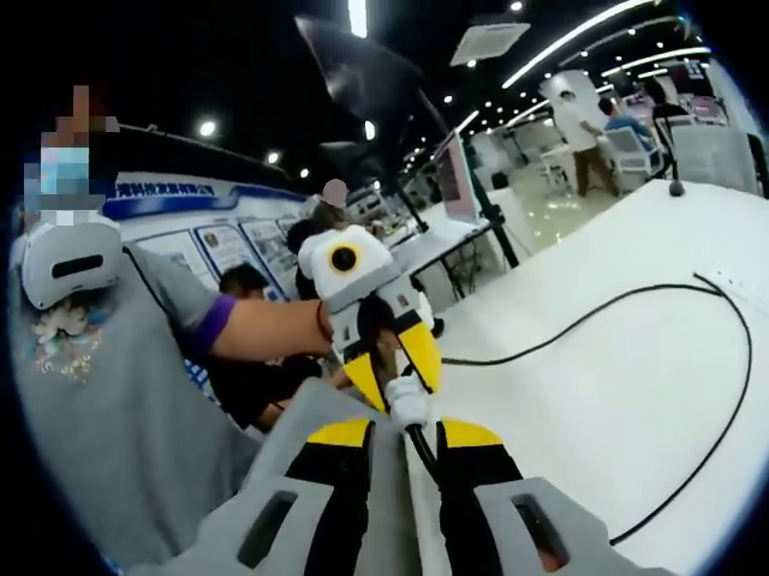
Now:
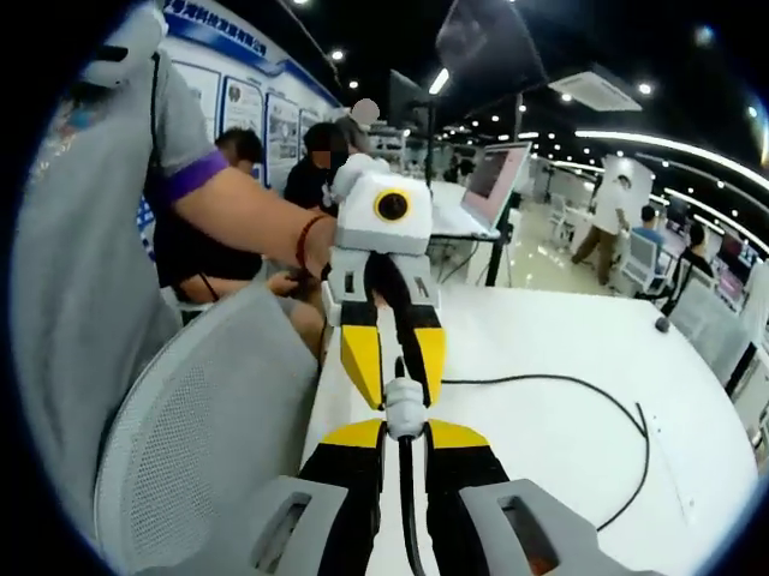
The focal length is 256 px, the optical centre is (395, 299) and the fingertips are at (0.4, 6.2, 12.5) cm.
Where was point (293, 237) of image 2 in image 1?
[312, 325]
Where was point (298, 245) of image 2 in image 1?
[320, 329]
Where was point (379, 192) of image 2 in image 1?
[327, 256]
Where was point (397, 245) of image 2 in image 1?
[371, 283]
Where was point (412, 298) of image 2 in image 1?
[395, 313]
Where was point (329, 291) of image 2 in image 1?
[335, 348]
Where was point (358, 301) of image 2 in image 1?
[354, 342]
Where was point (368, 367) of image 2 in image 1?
[368, 386]
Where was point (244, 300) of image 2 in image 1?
[303, 397]
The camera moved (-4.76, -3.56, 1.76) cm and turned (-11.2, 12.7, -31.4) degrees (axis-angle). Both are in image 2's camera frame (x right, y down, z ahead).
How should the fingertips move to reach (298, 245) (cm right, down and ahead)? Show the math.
In image 1: (320, 329)
Lens distortion: too large to triangulate
Depth ≈ 29.0 cm
Right of the camera ≈ -11.8 cm
Down from the camera ≈ -6.6 cm
Offset = (right, down, depth) - fingertips = (-11.8, -6.6, 29.0) - (0.4, 6.2, 12.5) = (-12.2, -12.8, 16.5) cm
Between the fingers? no
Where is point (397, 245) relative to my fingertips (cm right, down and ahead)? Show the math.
In image 1: (371, 283)
Lens distortion: small
With the camera's turn undone = (371, 283) rotated by (11.2, -12.7, 31.4) degrees = (340, 205)
Disparity in x = 340 - 397 = -57 px
Pixels from centre = 340 - 395 = -55 px
Depth = (focal length × move right - pixels from centre × move ahead) / disparity = (256 × (-4.76) - (-55) × 1.76) / (-57) = (-1218.56 - (-96.8)) / (-57) = -1121.76 / (-57) = 19.7 cm
Right of the camera = (x - centre x) × depth / focal length = (397 - 395) × 19.7 / 256 = 0.2 cm
Down from the camera = (y - centre y) × depth / focal length = (245 - 299) × 19.7 / 256 = -4.2 cm
Offset = (right, down, depth) - fingertips = (0.2, -4.2, 19.7) - (0.4, 6.2, 12.5) = (-0.2, -10.4, 7.2) cm
Between the fingers? no
